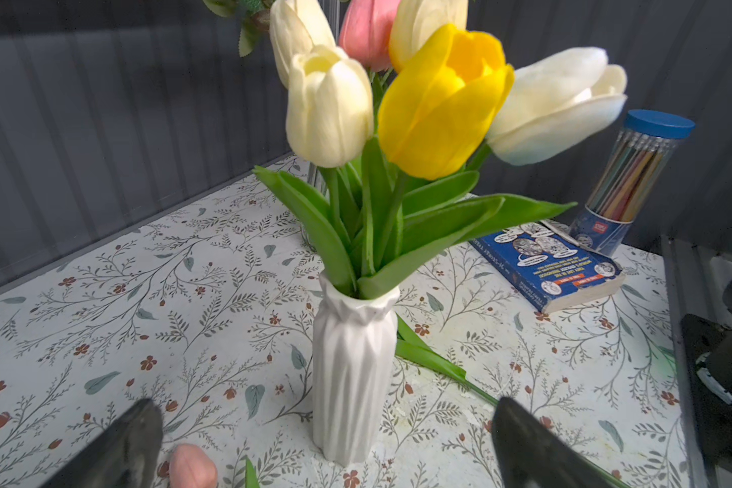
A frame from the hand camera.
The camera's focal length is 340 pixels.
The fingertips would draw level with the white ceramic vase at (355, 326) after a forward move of four inches.
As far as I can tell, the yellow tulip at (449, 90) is four inches from the camera.
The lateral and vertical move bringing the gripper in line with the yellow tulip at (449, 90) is one inch right and three inches up.
